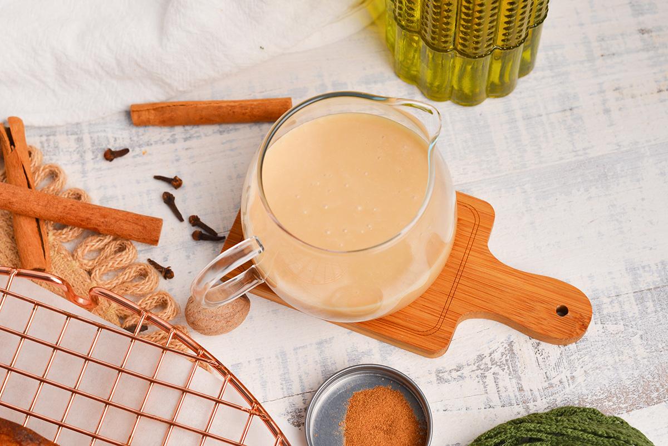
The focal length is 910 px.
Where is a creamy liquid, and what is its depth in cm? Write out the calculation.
Location: (346, 180)
Opposite edges: (264, 190), (427, 168)
Size in the image = √((427 - 264)² + (190 - 168)²) = 164 px
Actual size ≈ 7.0 cm
Depth = focal length × actual size / size in the image = 910 × 7.0 / 164 = 38.8 cm
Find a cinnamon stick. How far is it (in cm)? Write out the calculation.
Location: (210, 112)
Opposite edges: (131, 114), (291, 107)
Size in the image = √((291 - 131)² + (114 - 107)²) = 160 px
Actual size ≈ 8.5 cm
Depth = focal length × actual size / size in the image = 910 × 8.5 / 160 = 48.3 cm
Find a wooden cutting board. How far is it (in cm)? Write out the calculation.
Location: (471, 294)
Opposite edges: (231, 275), (589, 304)
Size in the image = √((589 - 231)² + (304 - 275)²) = 359 px
Actual size ≈ 17.2 cm
Depth = focal length × actual size / size in the image = 910 × 17.2 / 359 = 43.6 cm
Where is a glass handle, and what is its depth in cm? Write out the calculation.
Location: (222, 270)
Opposite edges: (197, 302), (261, 245)
Size in the image = √((261 - 197)² + (302 - 245)²) = 86 px
Actual size ≈ 3.6 cm
Depth = focal length × actual size / size in the image = 910 × 3.6 / 86 = 38.1 cm
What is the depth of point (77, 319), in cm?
42.1
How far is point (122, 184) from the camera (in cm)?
47.9
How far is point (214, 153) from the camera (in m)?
0.484
